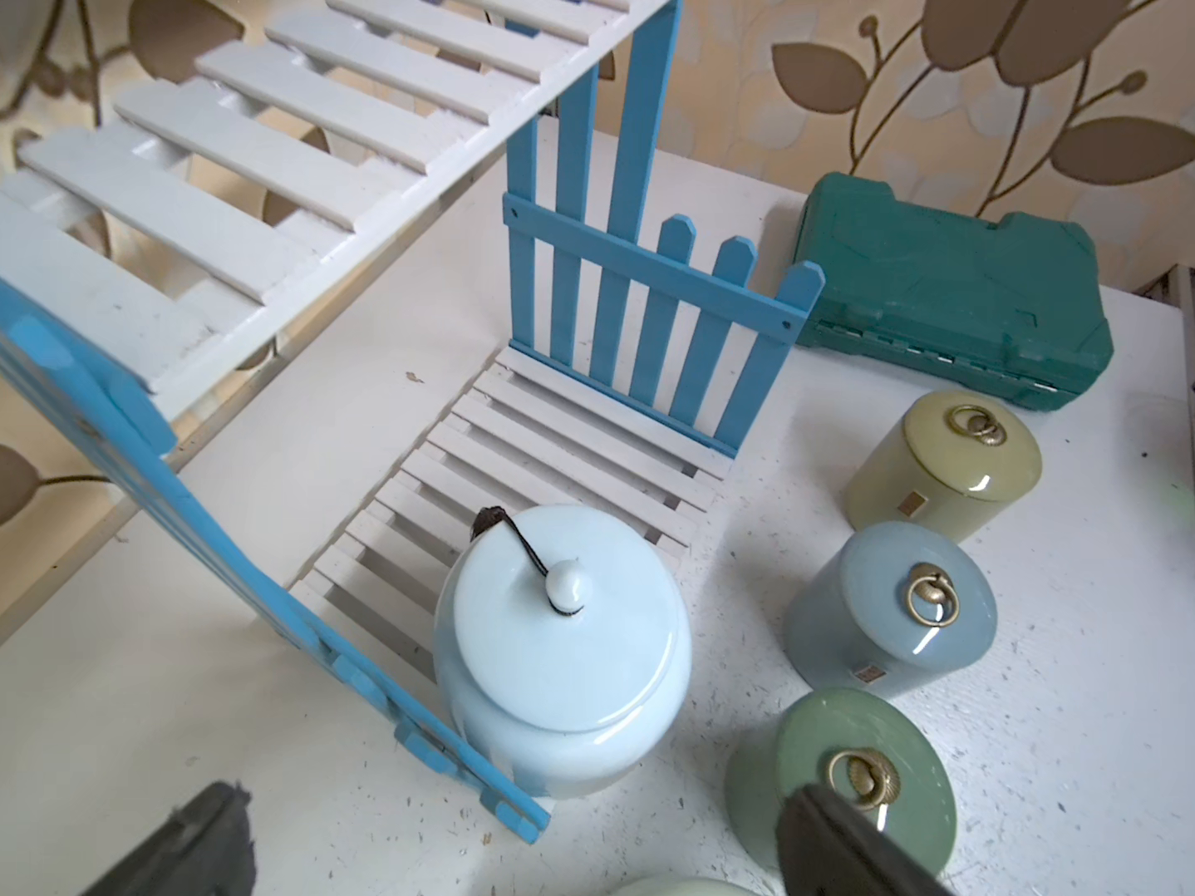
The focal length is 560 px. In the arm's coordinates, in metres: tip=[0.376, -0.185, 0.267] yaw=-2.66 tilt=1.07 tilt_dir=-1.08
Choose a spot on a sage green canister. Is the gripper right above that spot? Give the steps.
Sage green canister: at (846, 736)
Where the gripper would land: (533, 873)
Offset right in the picture ≈ 0.145 m
Offset up in the picture ≈ 0.045 m
Picture right, in the arm's axes = (cos(yaw), sin(yaw)) = (cos(-2.66), sin(-2.66)) = (-0.886, -0.463)
Picture up, in the arm's axes = (-sin(yaw), cos(yaw)) = (0.463, -0.886)
Move = offset right * picture right + offset up * picture up = 0.145 * (-0.886, -0.463) + 0.045 * (0.463, -0.886) = (-0.108, -0.107) m
Goal = tip + move = (0.376, -0.185) + (-0.108, -0.107) = (0.268, -0.292) m
Length of the move = sqrt((-0.108)^2 + (-0.107)^2) = 0.152 m
Lined up (within 0.02 m)? 0.152 >= 0.02, so no
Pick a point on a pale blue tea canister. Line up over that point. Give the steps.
Pale blue tea canister: at (896, 614)
Where the gripper would land: (533, 873)
Offset right in the picture ≈ 0.190 m
Offset up in the picture ≈ 0.100 m
Picture right, in the arm's axes = (cos(yaw), sin(yaw)) = (cos(-2.66), sin(-2.66)) = (-0.886, -0.463)
Picture up, in the arm's axes = (-sin(yaw), cos(yaw)) = (0.463, -0.886)
Move = offset right * picture right + offset up * picture up = 0.190 * (-0.886, -0.463) + 0.100 * (0.463, -0.886) = (-0.122, -0.177) m
Goal = tip + move = (0.376, -0.185) + (-0.122, -0.177) = (0.254, -0.362) m
Length of the move = sqrt((-0.122)^2 + (-0.177)^2) = 0.215 m
Already lined up (within 0.02 m)? 0.215 >= 0.02, so no
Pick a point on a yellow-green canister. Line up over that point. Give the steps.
Yellow-green canister: at (956, 462)
Where the gripper would land: (533, 873)
Offset right in the picture ≈ 0.262 m
Offset up in the picture ≈ 0.192 m
Picture right, in the arm's axes = (cos(yaw), sin(yaw)) = (cos(-2.66), sin(-2.66)) = (-0.886, -0.463)
Picture up, in the arm's axes = (-sin(yaw), cos(yaw)) = (0.463, -0.886)
Move = offset right * picture right + offset up * picture up = 0.262 * (-0.886, -0.463) + 0.192 * (0.463, -0.886) = (-0.143, -0.291) m
Goal = tip + move = (0.376, -0.185) + (-0.143, -0.291) = (0.233, -0.476) m
Length of the move = sqrt((-0.143)^2 + (-0.291)^2) = 0.324 m
Already lined up (within 0.02 m)? 0.324 >= 0.02, so no
